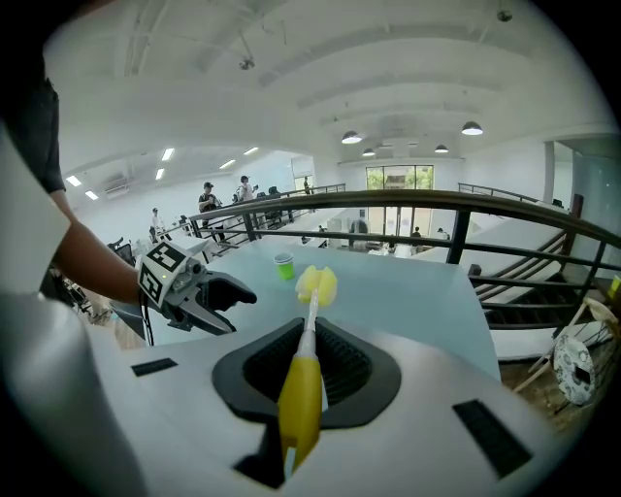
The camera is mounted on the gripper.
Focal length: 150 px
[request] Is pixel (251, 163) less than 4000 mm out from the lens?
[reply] no
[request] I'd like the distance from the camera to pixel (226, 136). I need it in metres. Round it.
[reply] 2.57 m from the camera.
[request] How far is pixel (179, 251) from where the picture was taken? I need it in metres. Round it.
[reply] I'd estimate 0.21 m.
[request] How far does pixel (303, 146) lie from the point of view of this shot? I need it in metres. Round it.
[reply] Maybe 4.30 m.
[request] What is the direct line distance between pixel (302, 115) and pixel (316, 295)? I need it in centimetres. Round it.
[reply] Roughly 517 cm.
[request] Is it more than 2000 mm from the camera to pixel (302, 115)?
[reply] yes
